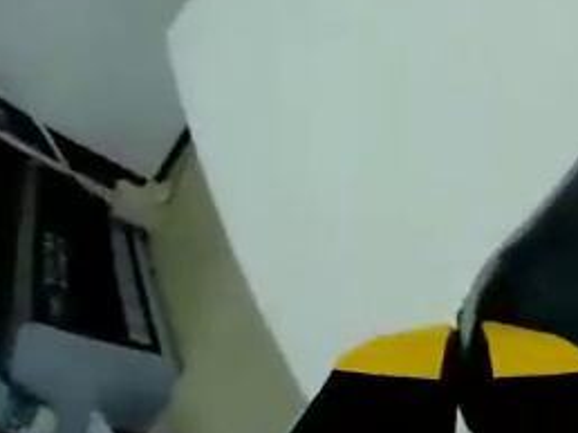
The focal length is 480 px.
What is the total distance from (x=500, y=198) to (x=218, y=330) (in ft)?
5.599

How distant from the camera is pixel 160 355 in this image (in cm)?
186.4

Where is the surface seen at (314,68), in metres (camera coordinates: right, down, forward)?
(0.018, -0.116, 0.367)

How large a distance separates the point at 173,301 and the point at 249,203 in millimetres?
1888

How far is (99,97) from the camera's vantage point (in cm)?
239.2

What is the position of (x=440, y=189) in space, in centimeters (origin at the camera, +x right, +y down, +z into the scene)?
(7.9, -1.4, 23.9)

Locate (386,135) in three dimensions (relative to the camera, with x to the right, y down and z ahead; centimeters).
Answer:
(5.9, -4.9, 28.1)

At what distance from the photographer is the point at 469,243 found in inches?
8.51

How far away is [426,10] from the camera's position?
289 mm

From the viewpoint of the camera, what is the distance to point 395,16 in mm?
311

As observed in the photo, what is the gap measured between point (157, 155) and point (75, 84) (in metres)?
0.634

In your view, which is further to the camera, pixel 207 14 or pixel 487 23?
pixel 207 14

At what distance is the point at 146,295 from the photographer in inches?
82.40

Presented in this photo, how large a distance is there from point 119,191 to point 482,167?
237.0cm

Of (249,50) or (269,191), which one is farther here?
(249,50)

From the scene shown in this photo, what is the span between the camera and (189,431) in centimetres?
181.5

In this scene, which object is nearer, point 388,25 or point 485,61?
point 485,61

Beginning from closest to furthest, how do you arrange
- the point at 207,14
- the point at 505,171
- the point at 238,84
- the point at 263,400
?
the point at 505,171 < the point at 238,84 < the point at 207,14 < the point at 263,400

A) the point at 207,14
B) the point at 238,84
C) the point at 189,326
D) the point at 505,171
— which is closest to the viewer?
the point at 505,171

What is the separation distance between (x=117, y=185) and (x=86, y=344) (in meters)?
0.949

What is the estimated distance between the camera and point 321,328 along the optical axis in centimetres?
27.7

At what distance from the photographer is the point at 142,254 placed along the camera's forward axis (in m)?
2.288

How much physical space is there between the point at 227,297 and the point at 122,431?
79.2cm
